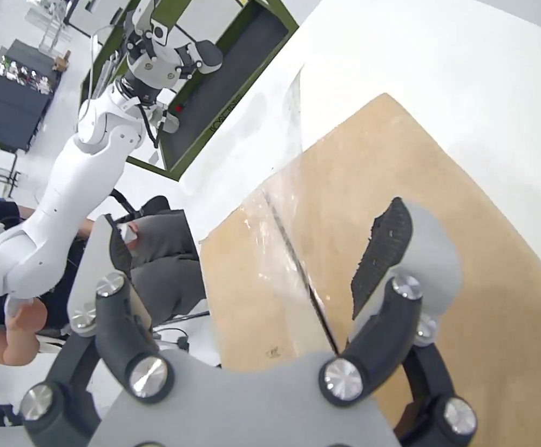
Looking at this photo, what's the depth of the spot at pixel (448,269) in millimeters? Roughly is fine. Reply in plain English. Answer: 78 mm, roughly.
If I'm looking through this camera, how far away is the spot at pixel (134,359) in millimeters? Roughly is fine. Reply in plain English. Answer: I'd say 63 mm.
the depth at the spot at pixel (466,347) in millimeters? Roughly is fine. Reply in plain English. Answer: 135 mm from the camera.
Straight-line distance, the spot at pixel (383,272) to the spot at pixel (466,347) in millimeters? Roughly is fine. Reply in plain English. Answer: My estimate is 98 mm.
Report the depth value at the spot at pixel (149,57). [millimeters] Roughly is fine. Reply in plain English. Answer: 330 mm, roughly.
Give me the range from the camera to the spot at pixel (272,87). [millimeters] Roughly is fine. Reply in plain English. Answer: Approximately 483 mm.
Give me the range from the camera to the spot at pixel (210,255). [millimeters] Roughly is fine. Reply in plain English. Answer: That's 277 mm.
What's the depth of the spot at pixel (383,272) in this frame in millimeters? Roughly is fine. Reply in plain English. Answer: Estimated at 81 mm.
